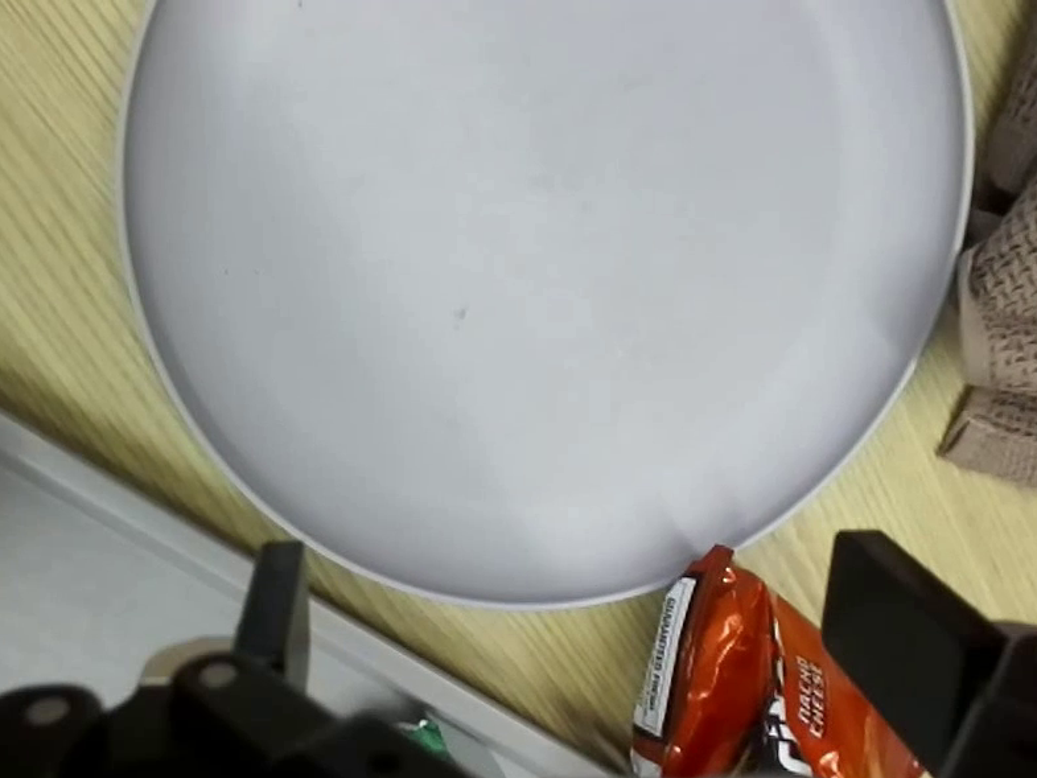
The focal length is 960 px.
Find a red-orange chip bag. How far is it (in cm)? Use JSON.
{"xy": [750, 704], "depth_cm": 29.5}
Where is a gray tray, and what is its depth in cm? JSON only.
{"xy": [75, 579], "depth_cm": 32.5}
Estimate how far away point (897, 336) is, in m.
0.321
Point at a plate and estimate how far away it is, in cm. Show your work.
Position in the image: (539, 235)
Endpoints: (136, 303), (939, 303)
Apparent size = 939 - 136 = 803 px
Actual size ≈ 25.8 cm
Depth = focal length × actual size / apparent size = 960 × 25.8 / 803 = 30.8 cm
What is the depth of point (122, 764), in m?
0.105
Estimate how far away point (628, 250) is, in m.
0.314
